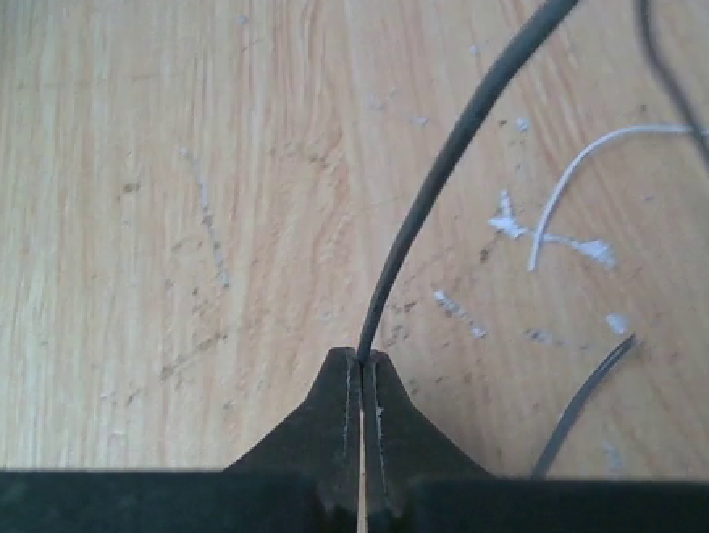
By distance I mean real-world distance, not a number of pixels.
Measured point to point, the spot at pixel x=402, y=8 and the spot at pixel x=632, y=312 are 13.8 cm apart.
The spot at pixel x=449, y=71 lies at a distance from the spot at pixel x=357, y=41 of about 3.5 cm.
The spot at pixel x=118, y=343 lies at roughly 18.2 cm from the camera.
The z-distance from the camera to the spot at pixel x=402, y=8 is 23.8 cm.
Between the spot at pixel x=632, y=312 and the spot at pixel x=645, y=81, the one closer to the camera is the spot at pixel x=632, y=312.
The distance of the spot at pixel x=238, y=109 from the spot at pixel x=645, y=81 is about 14.3 cm.
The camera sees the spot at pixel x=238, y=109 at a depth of 21.8 cm.
